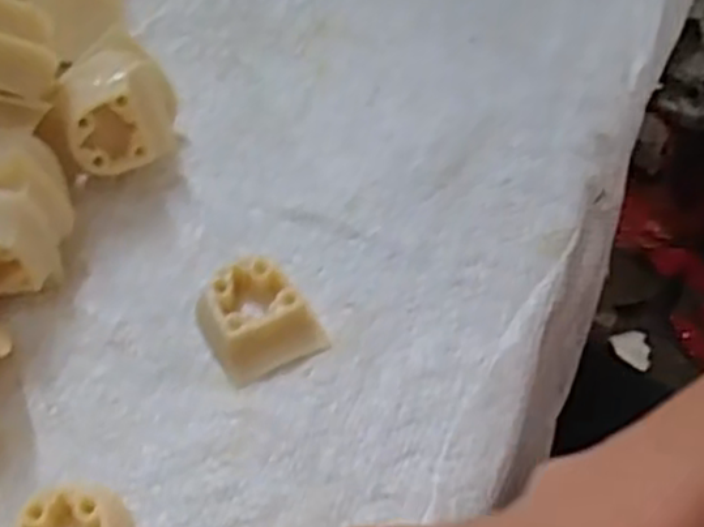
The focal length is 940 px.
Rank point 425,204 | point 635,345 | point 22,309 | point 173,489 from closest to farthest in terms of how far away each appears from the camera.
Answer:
point 173,489
point 22,309
point 425,204
point 635,345

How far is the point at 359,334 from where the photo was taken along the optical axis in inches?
13.26

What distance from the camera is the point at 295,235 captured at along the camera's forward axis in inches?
14.35

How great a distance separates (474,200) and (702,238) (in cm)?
104.9

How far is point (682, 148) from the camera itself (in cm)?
132.9

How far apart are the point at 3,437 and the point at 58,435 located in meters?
0.019

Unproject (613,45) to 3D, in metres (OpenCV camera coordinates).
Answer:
(0.117, -0.099, 0.446)

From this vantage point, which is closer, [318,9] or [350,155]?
[350,155]

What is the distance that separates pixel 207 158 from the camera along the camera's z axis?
0.387 metres

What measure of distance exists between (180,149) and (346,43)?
0.102 metres

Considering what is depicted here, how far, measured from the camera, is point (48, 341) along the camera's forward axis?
32.6 cm

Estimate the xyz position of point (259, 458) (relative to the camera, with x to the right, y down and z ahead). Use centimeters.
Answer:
(-3.1, 6.5, 30.5)

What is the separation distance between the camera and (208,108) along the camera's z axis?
0.407 meters

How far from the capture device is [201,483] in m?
0.298

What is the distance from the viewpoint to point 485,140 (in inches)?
15.67

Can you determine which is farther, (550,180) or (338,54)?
(338,54)

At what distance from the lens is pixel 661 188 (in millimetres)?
1334

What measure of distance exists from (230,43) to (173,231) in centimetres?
11.4

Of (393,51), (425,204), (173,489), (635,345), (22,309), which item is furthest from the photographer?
(635,345)

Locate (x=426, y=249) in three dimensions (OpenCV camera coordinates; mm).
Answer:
(28, -5, 361)

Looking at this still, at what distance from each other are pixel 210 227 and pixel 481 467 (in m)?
0.139

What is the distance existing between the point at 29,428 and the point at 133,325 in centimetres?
5.4

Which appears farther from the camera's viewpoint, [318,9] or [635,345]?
[635,345]
